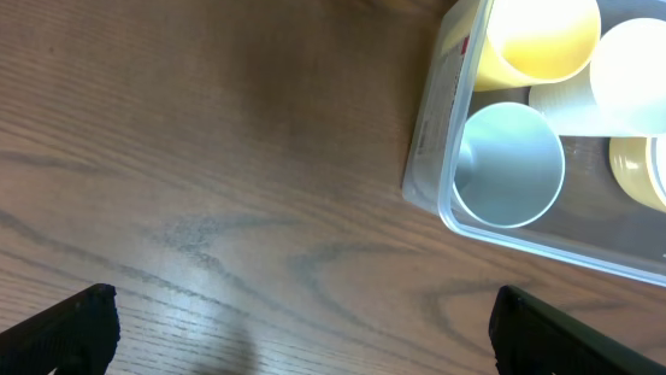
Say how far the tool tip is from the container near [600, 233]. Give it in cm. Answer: 36.0cm
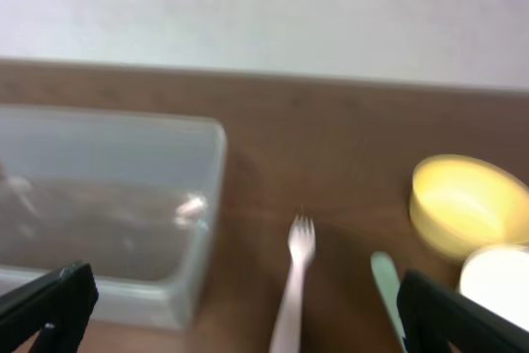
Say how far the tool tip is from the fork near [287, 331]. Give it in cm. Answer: 20.5cm
